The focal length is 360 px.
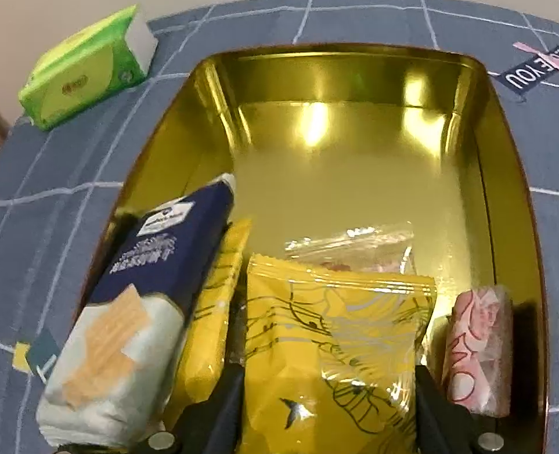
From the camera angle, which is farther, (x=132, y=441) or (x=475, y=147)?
(x=475, y=147)

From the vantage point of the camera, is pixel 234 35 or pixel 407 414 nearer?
pixel 407 414

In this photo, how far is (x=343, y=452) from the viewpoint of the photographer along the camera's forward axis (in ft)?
0.290

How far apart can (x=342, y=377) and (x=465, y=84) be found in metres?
0.185

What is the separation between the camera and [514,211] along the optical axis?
0.416ft

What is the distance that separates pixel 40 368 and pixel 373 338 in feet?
0.630

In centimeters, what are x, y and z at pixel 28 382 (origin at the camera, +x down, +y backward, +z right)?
(8.6, -16.4, -15.9)

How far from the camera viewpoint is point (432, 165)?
19.0 centimetres

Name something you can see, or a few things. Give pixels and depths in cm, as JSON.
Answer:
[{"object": "gold metal tin", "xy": [512, 201], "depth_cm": 13.1}, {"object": "yellow foil snack pouch", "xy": [332, 369], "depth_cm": 9.8}]

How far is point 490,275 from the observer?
0.487ft

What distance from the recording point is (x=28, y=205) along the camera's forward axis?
0.835 feet

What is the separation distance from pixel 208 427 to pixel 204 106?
19.2 cm

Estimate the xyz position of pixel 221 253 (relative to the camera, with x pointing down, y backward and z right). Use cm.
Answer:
(1.0, -13.6, -2.2)

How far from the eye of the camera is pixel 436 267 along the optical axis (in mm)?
157

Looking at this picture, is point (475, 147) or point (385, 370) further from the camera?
point (475, 147)

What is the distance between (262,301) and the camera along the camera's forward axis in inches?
4.77

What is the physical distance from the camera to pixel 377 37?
280mm
